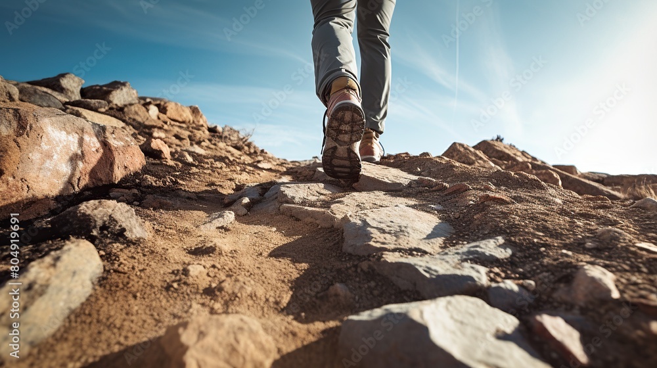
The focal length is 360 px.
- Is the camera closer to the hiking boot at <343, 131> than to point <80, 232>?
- nope
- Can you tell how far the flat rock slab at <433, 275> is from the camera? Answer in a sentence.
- In this image, the depth of the flat rock slab at <433, 275> is roughly 61.4 centimeters.
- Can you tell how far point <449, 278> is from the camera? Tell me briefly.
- From the lens, point <449, 278> is about 60.3 centimeters away.
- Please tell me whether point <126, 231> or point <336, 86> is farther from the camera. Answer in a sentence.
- Between point <126, 231> and point <336, 86>, the one lying at greater depth is point <336, 86>.
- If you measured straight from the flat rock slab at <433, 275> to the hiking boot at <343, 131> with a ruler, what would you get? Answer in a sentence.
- The real-world distance between the flat rock slab at <433, 275> and the hiking boot at <343, 131> is approximately 52.9 centimeters.
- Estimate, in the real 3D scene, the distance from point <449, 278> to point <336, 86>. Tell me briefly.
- The distance separating point <449, 278> and point <336, 86> is roughly 60.1 centimeters.
